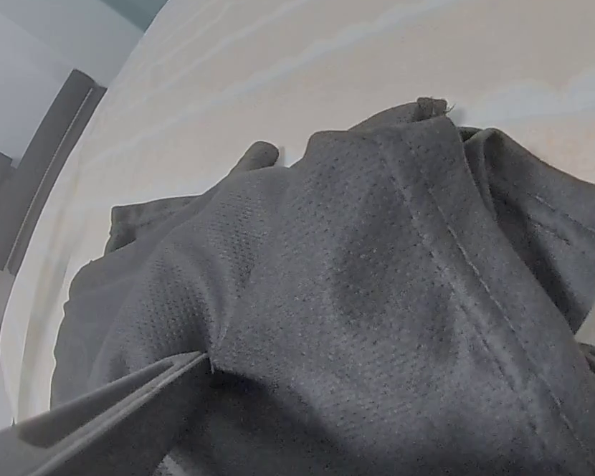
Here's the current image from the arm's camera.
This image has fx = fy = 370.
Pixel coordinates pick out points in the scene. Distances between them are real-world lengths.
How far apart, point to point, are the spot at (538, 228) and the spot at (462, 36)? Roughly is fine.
distance from the spot at (538, 228) to the spot at (462, 36) is roughly 9 cm
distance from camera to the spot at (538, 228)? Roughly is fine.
Looking through the camera, the spot at (538, 228) is about 8 cm away.
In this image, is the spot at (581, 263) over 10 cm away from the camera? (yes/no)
No.
